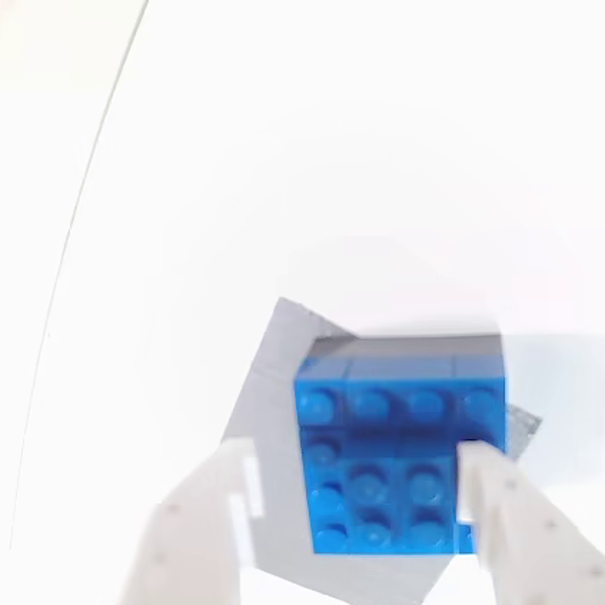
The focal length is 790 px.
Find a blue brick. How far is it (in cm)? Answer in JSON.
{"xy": [388, 406], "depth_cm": 12.0}
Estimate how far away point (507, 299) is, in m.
0.131
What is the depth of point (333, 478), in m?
0.125
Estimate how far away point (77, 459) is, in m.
0.151
